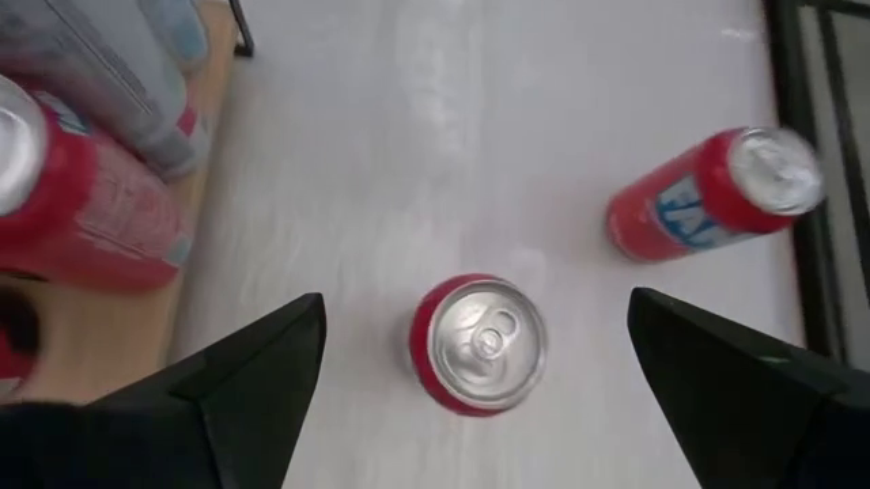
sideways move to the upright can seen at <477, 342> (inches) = 0.4 to the right
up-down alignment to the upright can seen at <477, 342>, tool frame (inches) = 2.1 down
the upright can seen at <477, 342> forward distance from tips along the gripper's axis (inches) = 2.8
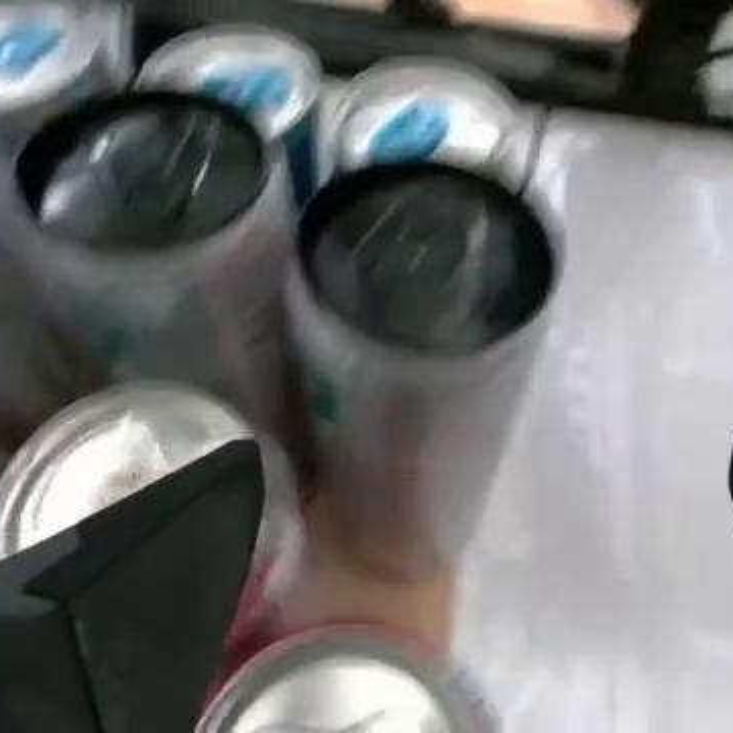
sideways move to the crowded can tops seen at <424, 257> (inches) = 0.5 to the left
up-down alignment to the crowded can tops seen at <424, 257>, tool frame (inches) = 1.1 up
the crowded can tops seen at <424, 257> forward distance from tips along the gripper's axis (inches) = 1.5
